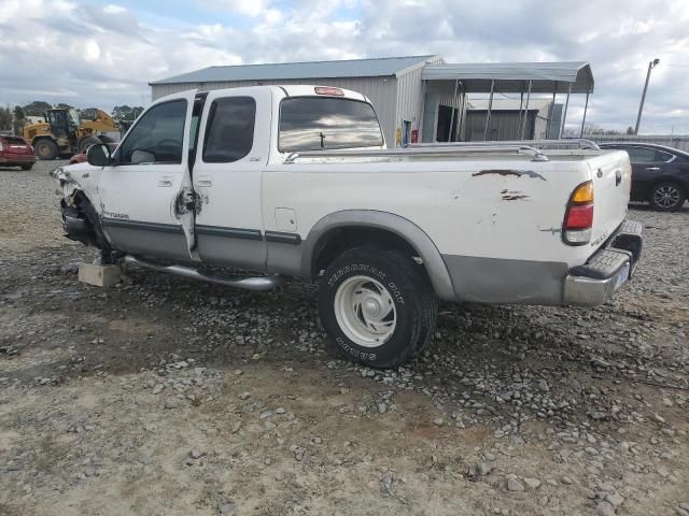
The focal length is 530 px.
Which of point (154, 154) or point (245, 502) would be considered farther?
point (154, 154)

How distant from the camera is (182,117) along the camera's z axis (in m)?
4.62

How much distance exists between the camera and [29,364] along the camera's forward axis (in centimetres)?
383

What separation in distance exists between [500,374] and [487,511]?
1.42 meters

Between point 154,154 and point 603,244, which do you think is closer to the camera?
point 603,244

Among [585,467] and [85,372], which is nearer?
[585,467]

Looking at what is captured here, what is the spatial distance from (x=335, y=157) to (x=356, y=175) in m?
0.67

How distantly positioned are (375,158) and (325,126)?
1.01m

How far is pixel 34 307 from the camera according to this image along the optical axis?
4984mm

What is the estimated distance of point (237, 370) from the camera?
148 inches

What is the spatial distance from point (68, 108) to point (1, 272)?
24082mm

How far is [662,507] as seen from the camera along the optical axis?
2.40m

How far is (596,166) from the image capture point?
304 centimetres

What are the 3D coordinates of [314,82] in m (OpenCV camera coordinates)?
(-1.05, -6.25, 18.91)

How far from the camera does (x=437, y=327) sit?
176 inches

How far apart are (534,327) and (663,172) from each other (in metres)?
8.95

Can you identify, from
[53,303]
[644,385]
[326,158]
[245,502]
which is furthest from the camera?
[53,303]

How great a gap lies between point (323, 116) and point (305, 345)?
1.99 m

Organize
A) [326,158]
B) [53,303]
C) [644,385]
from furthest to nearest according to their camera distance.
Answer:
[53,303] → [326,158] → [644,385]

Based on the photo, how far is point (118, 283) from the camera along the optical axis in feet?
18.7

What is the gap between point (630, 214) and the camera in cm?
1100

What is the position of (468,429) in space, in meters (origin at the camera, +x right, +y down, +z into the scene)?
(0.71, 0.98, 3.04)

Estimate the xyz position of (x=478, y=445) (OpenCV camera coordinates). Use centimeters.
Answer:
(72, 102, 288)
